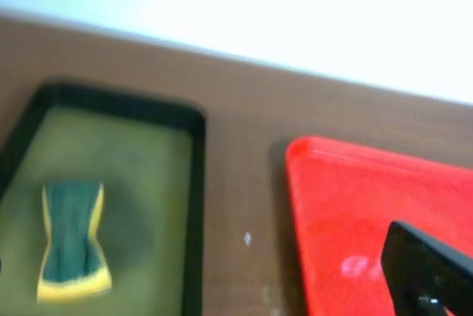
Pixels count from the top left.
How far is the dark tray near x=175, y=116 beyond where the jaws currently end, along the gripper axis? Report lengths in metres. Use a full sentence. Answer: To be level with the dark tray near x=175, y=116, the gripper must still advance 0.337 metres.
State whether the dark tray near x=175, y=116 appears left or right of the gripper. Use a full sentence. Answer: Aligning the TCP with the dark tray near x=175, y=116 requires a shift to the left.
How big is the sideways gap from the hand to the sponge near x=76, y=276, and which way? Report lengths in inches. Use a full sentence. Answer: The off-center distance of the sponge near x=76, y=276 from the gripper centerline is 3.4 inches to the left.
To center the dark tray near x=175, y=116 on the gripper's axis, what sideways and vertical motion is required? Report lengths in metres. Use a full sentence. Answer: The alignment correction needed for the dark tray near x=175, y=116 in the gripper frame is 0.022 metres to the left and 0.140 metres down.
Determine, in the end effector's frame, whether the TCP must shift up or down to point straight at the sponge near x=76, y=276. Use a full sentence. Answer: To aim directly at the sponge near x=76, y=276, the end effector must shift, in its own frame, down.
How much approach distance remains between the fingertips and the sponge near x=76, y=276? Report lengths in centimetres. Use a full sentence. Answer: Only counting the approach direction, the sponge near x=76, y=276 is forward of the fingertip plane by 13.0 centimetres.
